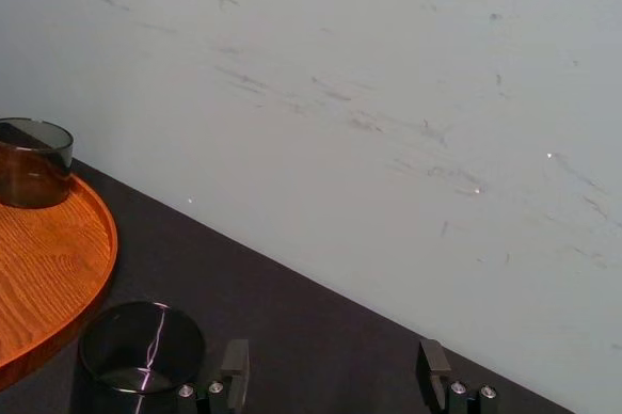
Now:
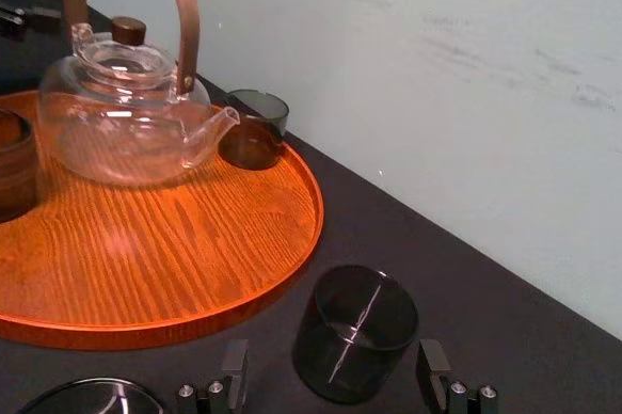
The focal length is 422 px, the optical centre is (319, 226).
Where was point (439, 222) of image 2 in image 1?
[252, 246]
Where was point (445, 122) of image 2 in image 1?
[244, 147]
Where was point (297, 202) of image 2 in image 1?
[88, 240]
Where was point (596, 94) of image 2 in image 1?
[366, 118]
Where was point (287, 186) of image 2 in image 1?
[77, 223]
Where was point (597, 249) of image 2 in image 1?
[388, 254]
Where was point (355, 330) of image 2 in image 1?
[147, 370]
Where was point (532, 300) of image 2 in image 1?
[341, 309]
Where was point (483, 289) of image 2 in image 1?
[294, 306]
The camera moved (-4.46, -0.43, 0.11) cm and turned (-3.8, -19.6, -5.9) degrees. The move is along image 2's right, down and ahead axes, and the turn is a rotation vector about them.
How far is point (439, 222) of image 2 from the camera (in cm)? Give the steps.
Match in image 1: (252, 246)
Lens distortion: small
Corrected for the turn = (252, 246) rotated by (3.8, 19.6, 5.9) degrees = (397, 218)
Parallax in x = 397 - 439 = -42 px
Pixels from centre = 397 - 319 = 78 px
Depth = (focal length · move right - pixels from centre · move ahead) / parallax = (422 · (-4.46) - 78 · 0.11) / (-42) = (-1882.12 - 8.58) / (-42) = -1890.7 / (-42) = 45.0 cm
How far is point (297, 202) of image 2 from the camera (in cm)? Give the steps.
Match in image 1: (88, 240)
Lens distortion: small
Corrected for the turn = (88, 240) rotated by (3.8, 19.6, 5.9) degrees = (252, 198)
Parallax in x = 252 - 297 = -45 px
Pixels from centre = 252 - 319 = -67 px
Depth = (focal length · move right - pixels from centre · move ahead) / parallax = (422 · (-4.46) - (-67) · 0.11) / (-45) = (-1882.12 - (-7.37)) / (-45) = -1874.75 / (-45) = 41.7 cm
